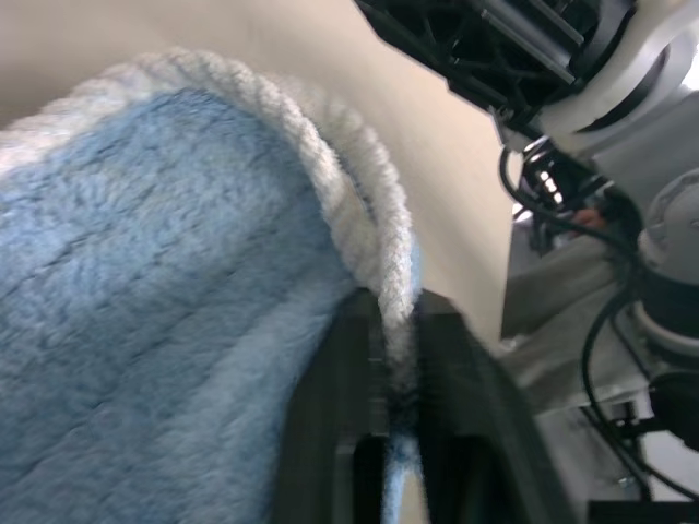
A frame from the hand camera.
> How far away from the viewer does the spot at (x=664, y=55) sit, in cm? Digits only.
13.3
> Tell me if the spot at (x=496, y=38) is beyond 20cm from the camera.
No.
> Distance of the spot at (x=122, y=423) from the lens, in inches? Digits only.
3.1
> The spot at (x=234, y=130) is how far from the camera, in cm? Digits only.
9.7
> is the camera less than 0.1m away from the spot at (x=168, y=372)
Yes.
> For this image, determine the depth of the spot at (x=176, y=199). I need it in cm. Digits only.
9.8
